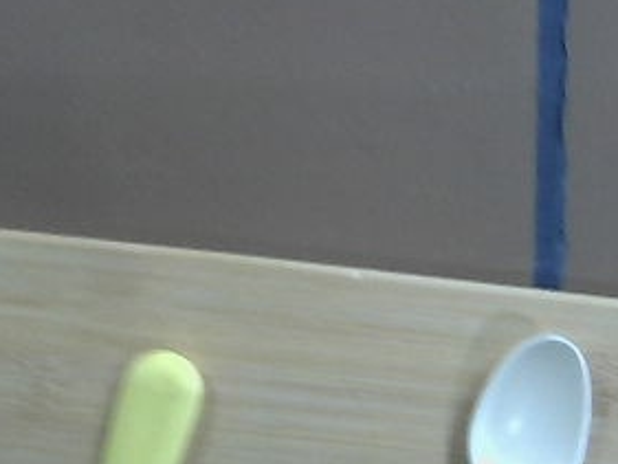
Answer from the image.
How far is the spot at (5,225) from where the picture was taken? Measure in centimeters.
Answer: 31.5 cm.
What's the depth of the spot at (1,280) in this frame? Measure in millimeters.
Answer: 300 mm.
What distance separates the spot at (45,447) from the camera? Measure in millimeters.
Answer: 298 mm.
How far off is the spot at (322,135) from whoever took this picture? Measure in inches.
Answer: 12.6 in.
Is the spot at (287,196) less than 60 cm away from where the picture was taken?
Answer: Yes.
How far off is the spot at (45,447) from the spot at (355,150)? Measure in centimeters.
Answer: 12.8 cm.
